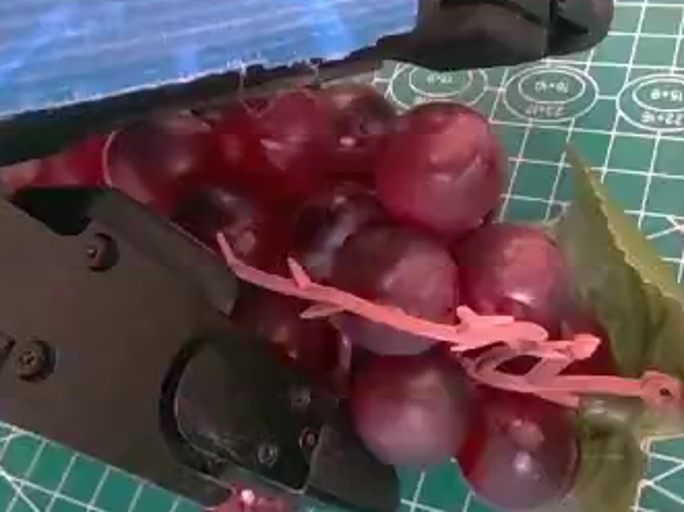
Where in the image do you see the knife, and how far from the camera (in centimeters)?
No knife in this image.
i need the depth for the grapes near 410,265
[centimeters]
11.1 cm.
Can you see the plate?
No.
